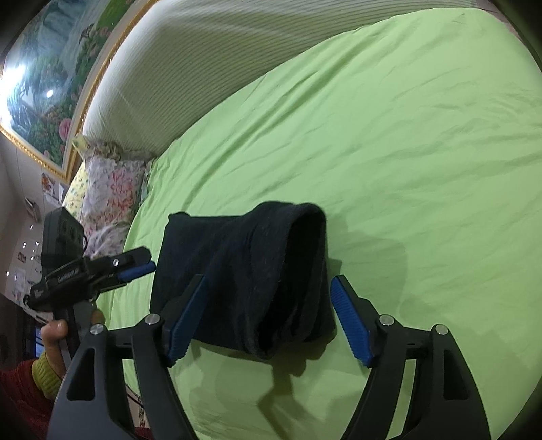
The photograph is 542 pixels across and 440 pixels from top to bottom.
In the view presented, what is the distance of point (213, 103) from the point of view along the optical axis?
1.481 ft

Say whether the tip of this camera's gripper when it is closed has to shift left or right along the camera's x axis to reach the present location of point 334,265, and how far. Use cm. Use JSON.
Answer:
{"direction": "right", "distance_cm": 5.5}

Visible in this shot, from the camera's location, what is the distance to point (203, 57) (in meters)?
0.336

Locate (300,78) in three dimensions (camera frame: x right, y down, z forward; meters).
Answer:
(0.053, -0.262, 0.307)

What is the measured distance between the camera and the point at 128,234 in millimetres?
539

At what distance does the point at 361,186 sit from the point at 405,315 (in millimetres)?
129

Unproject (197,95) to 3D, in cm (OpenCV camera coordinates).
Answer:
(-18.4, -32.2, 42.8)

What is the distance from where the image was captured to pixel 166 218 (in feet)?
1.465

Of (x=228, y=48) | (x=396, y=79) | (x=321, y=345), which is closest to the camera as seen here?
(x=321, y=345)

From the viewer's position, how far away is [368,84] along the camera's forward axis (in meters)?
0.229

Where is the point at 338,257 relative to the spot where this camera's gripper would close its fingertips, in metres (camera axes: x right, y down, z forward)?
(0.059, -0.006, 0.050)

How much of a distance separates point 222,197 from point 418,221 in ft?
0.935

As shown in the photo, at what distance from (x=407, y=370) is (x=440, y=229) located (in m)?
0.115

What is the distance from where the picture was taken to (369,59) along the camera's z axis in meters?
0.239

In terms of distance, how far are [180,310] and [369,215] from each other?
0.549 feet

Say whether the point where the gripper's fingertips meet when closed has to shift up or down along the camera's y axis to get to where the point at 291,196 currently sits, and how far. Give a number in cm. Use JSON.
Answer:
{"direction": "up", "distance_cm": 7.0}

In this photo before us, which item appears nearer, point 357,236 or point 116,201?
point 357,236

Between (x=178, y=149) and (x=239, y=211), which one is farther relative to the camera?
(x=178, y=149)

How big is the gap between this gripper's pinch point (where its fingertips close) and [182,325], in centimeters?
6.8

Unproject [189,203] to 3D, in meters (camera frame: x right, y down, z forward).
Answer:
(-0.167, -0.042, 0.402)

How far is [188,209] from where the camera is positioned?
0.398 metres

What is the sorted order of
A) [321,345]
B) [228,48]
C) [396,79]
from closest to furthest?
[321,345] < [396,79] < [228,48]

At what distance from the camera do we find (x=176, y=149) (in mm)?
517

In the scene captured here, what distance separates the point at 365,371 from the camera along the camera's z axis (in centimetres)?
12.1

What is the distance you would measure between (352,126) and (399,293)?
201mm

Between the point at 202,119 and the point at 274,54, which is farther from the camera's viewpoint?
the point at 202,119

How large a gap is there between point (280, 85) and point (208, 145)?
20.1 centimetres
